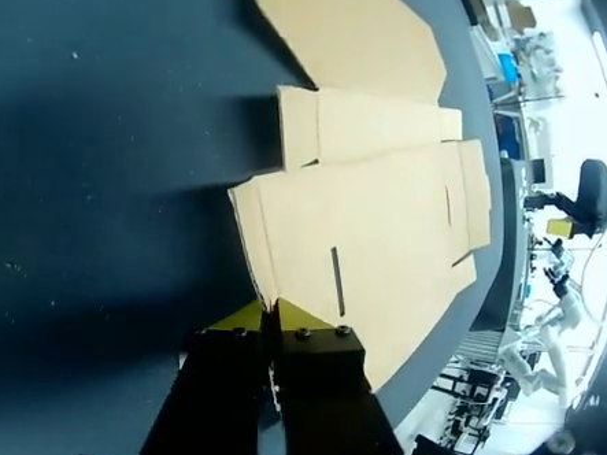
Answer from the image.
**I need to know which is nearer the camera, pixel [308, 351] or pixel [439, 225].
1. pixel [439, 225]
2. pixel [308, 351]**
2. pixel [308, 351]

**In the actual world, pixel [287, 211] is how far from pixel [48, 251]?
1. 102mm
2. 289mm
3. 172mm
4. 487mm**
1. 102mm

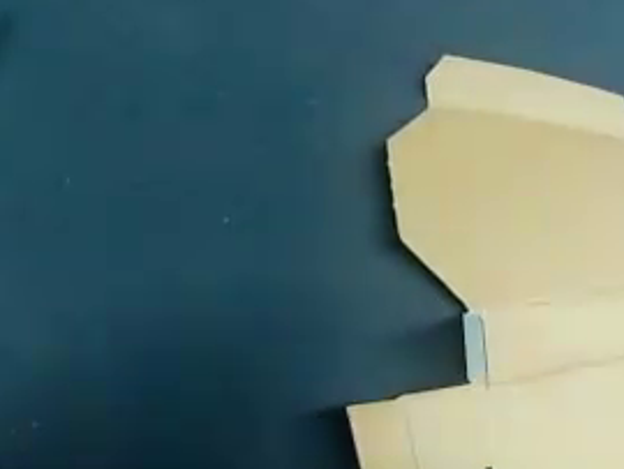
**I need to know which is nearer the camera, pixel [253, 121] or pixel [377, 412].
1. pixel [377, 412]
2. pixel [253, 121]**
1. pixel [377, 412]

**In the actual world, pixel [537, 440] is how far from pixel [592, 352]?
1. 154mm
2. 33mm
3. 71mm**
3. 71mm

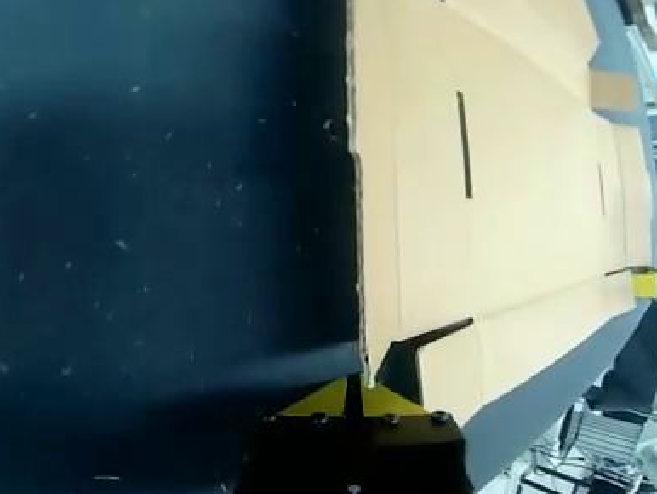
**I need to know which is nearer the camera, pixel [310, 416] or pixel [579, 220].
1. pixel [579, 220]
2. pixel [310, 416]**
2. pixel [310, 416]

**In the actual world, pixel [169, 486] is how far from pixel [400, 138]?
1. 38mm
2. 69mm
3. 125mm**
3. 125mm

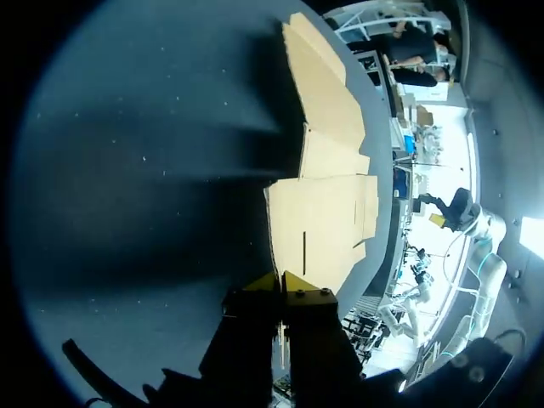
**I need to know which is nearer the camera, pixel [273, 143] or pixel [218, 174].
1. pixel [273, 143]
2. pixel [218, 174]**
2. pixel [218, 174]

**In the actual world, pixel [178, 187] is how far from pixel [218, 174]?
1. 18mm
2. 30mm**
2. 30mm

